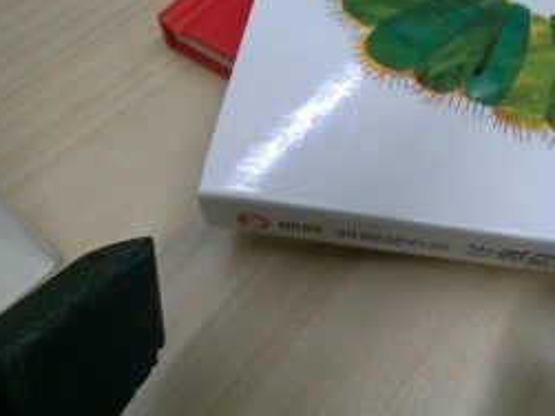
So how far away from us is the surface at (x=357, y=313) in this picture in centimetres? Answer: 10.8
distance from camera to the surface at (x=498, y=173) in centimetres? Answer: 9.3
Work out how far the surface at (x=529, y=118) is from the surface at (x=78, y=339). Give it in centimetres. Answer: 9.5
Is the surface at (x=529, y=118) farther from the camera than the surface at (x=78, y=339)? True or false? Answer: true
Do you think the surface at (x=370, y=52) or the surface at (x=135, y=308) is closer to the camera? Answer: surface at (x=135, y=308)
